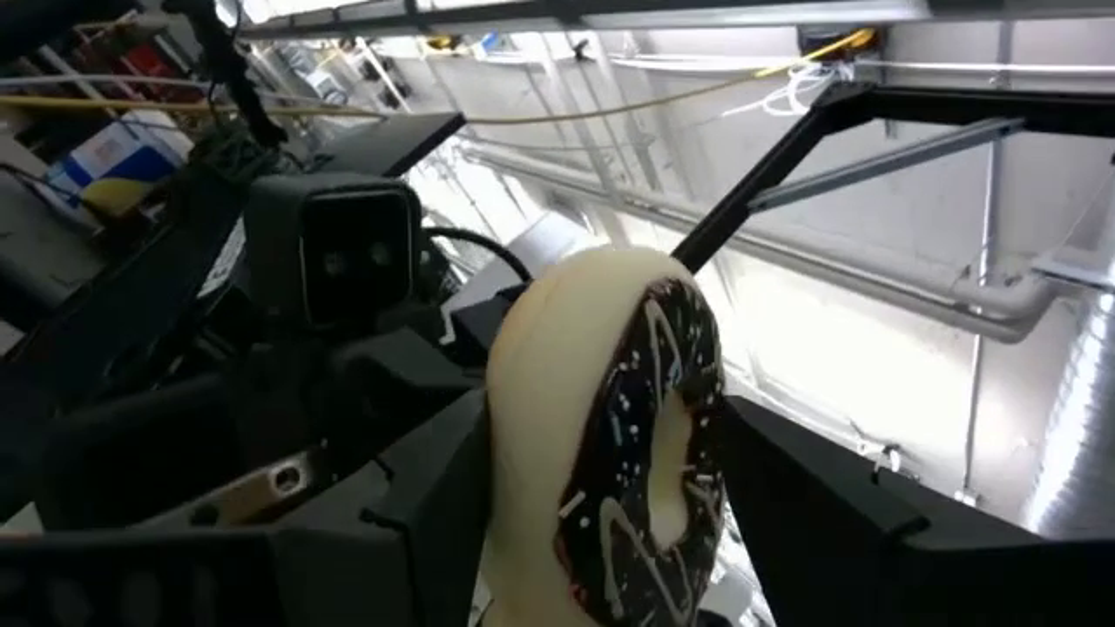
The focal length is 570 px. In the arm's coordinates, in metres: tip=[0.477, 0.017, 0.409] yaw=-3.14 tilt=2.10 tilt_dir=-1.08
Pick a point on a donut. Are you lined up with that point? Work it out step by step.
Donut: at (610, 438)
Where the gripper would land if it went straight down: (504, 561)
Error right in the image ≈ 0.002 m
Error up in the image ≈ -0.013 m (measured parallel to the ground, though from here the point appears above the landing spot)
Image right, in the arm's axes = (cos(yaw), sin(yaw)) = (cos(-3.14), sin(-3.14)) = (-1.000, -0.002)
Image up, in the arm's axes = (-sin(yaw), cos(yaw)) = (0.002, -1.000)
Move = error right × image right + error up × image up = 0.002 × (-1.000, -0.002) + (-0.013) × (0.002, -1.000) = (-0.002, 0.013) m
Target = tip + move = (0.477, 0.017) + (-0.002, 0.013) = (0.475, 0.030) m
Distance to move = √((-0.002)² + 0.013²) = 0.013 m
Lined up (within 0.02 m)? 0.013 < 0.02, so yes
